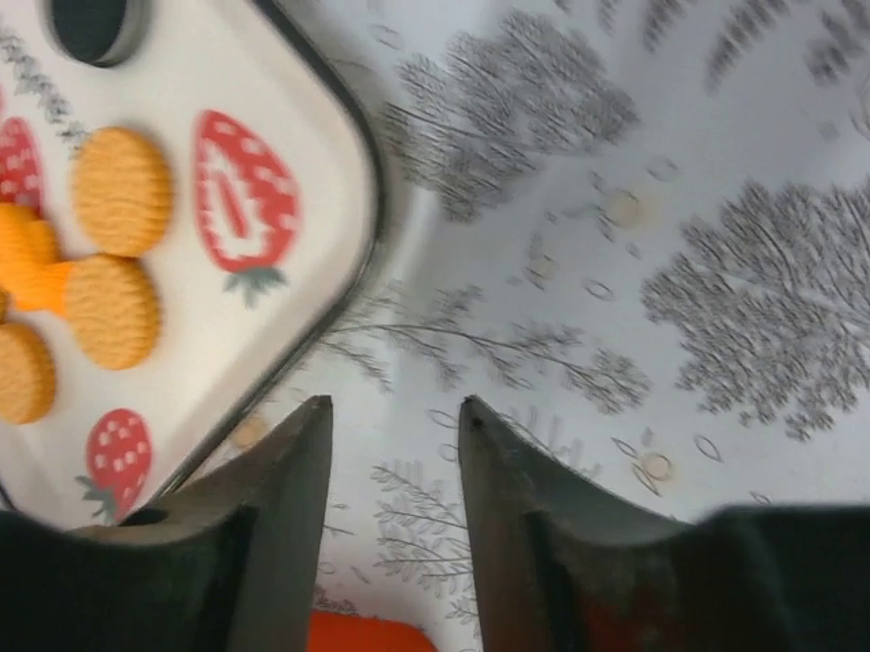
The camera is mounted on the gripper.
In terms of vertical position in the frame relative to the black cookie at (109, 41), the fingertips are further down.
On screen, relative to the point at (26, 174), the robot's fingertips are lower.
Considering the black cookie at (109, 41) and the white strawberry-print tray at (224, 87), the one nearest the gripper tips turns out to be the white strawberry-print tray.
